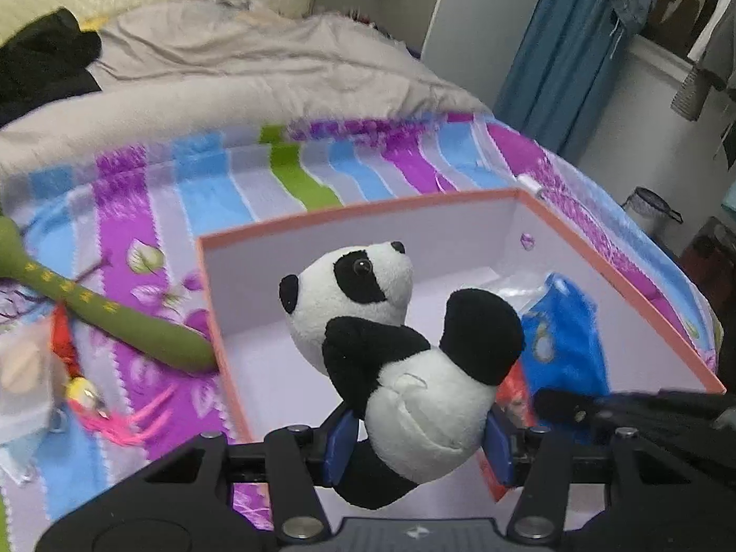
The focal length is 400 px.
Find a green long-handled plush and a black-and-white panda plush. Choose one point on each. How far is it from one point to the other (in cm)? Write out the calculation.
Green long-handled plush: at (182, 348), depth ≈ 30.0 cm
Black-and-white panda plush: at (366, 282), depth ≈ 14.5 cm
Difference in the image plane ≈ 19.2 cm
Depth difference = 30.0 − 14.5 = 15.5 cm
Straight-line distance = √(difference in the image plane² + depth difference²) = √(19.2² + 15.5²) = 24.7 cm
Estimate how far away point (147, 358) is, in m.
0.300
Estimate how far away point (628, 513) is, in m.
0.057
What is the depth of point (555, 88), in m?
1.894
